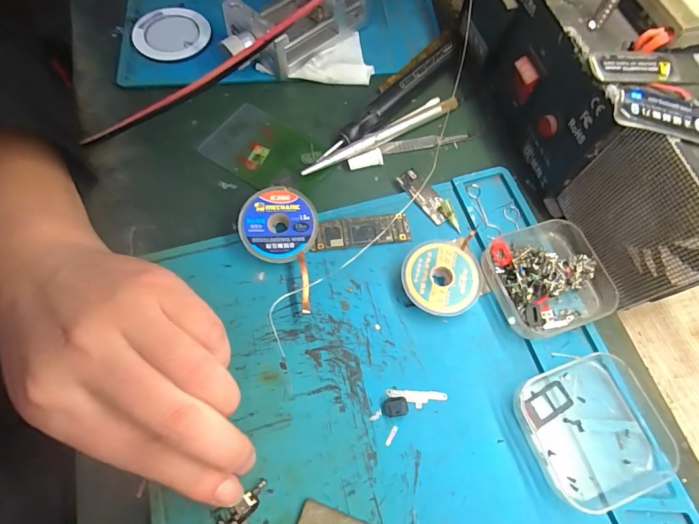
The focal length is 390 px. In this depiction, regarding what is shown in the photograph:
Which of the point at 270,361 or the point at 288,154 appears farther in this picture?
the point at 288,154

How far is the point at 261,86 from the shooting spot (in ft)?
0.978

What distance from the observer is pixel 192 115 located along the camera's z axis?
0.285m

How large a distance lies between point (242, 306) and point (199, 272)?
34mm

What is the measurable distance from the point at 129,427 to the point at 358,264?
0.450 ft

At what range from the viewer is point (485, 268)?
0.229 metres

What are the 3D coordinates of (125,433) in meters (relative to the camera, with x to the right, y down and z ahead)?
(-0.088, 0.068, 0.158)

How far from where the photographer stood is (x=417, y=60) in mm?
292

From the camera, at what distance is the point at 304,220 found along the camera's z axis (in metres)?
0.237

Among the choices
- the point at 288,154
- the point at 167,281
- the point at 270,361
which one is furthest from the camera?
the point at 288,154

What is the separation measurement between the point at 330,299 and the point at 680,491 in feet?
0.654

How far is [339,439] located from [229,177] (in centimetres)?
17.8

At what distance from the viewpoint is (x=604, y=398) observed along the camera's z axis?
0.202 metres

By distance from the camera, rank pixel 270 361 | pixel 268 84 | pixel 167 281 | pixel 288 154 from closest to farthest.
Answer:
pixel 167 281 < pixel 270 361 < pixel 288 154 < pixel 268 84

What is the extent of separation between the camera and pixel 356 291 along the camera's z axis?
0.232 m

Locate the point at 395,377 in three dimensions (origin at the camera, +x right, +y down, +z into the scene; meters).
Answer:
(0.025, 0.063, 0.212)

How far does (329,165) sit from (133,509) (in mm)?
217

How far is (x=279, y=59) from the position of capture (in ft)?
0.924

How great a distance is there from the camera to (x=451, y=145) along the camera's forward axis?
0.914ft

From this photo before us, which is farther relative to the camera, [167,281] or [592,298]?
[592,298]

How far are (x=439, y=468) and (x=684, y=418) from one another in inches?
5.54

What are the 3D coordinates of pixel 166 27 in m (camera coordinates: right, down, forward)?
(-0.143, -0.184, 0.312)
